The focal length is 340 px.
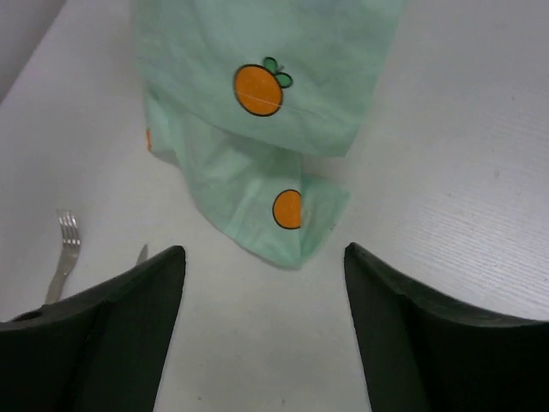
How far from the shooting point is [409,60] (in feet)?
0.998

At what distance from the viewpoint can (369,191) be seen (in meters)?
0.283

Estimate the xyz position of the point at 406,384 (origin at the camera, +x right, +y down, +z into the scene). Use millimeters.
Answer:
(31, 42, 80)

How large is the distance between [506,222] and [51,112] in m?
0.512

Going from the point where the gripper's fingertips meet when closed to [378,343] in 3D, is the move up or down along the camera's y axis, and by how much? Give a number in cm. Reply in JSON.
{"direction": "down", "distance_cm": 2.2}

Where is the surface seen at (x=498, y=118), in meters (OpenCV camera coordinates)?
(0.178, -0.072, 0.268)

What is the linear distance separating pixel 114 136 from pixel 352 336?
33.0 centimetres

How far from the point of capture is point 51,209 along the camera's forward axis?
386mm

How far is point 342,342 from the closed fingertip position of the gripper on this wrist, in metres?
0.149

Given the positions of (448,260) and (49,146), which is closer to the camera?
(448,260)

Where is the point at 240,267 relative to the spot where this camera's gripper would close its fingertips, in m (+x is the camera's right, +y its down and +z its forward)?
(-0.026, 0.033, 0.150)

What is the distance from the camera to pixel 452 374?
59mm

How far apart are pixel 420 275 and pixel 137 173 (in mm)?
292

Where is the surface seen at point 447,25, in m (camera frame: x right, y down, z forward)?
(0.155, -0.166, 0.303)

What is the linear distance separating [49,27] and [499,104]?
59.2cm

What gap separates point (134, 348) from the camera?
9.6 centimetres

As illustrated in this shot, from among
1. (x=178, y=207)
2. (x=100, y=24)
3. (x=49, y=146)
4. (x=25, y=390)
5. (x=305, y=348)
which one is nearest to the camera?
(x=25, y=390)

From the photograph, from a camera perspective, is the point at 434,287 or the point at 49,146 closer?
the point at 434,287

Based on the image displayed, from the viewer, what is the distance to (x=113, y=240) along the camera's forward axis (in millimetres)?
348

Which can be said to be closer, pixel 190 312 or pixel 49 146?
pixel 190 312

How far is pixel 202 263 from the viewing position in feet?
1.023

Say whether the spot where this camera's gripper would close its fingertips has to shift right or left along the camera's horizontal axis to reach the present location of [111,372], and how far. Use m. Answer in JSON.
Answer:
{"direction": "left", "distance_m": 0.036}

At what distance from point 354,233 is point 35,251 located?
0.350 meters

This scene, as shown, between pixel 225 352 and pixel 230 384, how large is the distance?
1.00 inches

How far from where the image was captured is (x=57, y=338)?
0.064 m

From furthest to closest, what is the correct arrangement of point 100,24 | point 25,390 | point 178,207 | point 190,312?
point 100,24, point 178,207, point 190,312, point 25,390

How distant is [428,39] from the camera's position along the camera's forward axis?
1.000 feet
